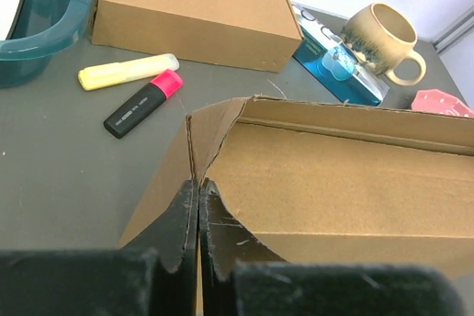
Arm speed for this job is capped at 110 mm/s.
Horizontal alignment with the box at pixel (339, 185) requires moving which way, left or right? Hmm, right.
At what distance from the camera does the box at pixel (339, 185) appear? Estimated at 18.8 cm.
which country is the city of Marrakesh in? Morocco
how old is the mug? can't tell from the photo
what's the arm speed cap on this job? The arm speed is capped at 110 mm/s.
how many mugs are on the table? just one
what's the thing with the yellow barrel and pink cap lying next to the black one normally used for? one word Highlighting
